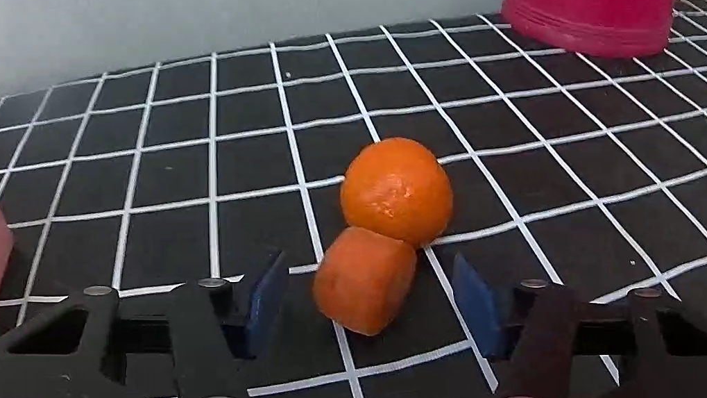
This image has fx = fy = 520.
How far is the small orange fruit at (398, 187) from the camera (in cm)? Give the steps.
Real size ~ 3.9 cm
Edge pixels: (346, 171), (452, 205)
Apparent size = sqrt((452 - 346)**2 + (205 - 171)**2) = 111 px
Distance = focal length * real size / apparent size = 520 * 3.9 / 111 = 18.3 cm
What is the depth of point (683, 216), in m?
0.20
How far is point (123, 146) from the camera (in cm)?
25.2
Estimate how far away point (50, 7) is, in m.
0.33
